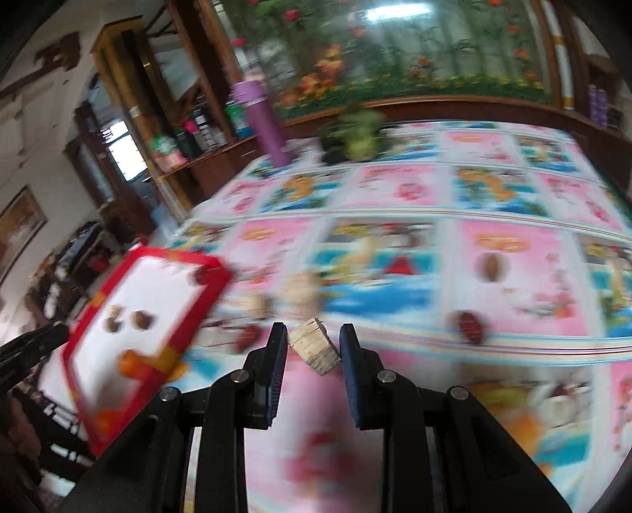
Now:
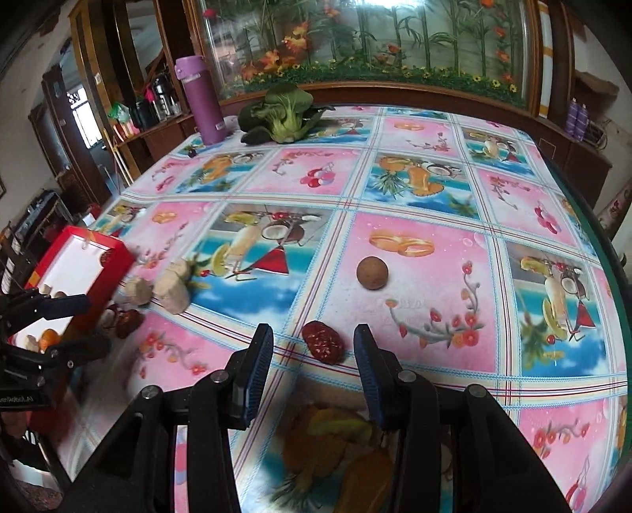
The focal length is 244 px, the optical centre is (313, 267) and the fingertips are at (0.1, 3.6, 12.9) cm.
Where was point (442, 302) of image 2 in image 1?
[542, 286]
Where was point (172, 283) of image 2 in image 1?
[307, 292]
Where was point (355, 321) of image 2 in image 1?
[486, 309]
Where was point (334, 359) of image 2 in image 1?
[479, 341]
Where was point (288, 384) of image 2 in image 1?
[447, 369]
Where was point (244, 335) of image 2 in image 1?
[393, 332]
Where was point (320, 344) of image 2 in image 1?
[476, 331]
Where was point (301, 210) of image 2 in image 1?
[407, 220]
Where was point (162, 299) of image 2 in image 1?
[298, 308]
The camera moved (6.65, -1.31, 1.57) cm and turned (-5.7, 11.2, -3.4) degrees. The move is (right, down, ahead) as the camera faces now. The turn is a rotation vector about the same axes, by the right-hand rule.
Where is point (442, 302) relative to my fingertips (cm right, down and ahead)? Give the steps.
Match in image 1: (542, 286)
Lens distortion: too large to triangulate
Estimated depth ≈ 14.8 cm
Right of the camera ≈ 8.8 cm
Down from the camera ≈ 2.4 cm
Offset = (right, down, depth) - fingertips = (8.8, 2.4, 14.8) - (0.1, 3.6, 12.9) = (8.7, -1.2, 1.9) cm
Between the fingers? no
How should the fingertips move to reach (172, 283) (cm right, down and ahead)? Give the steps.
Match in image 1: (307, 292)
Lens distortion: too large to triangulate
Estimated depth ≈ 16.1 cm
Right of the camera ≈ -10.6 cm
Down from the camera ≈ 1.3 cm
Offset = (right, down, depth) - fingertips = (-10.6, 1.3, 16.1) - (0.1, 3.6, 12.9) = (-10.7, -2.3, 3.2) cm
Between the fingers? no
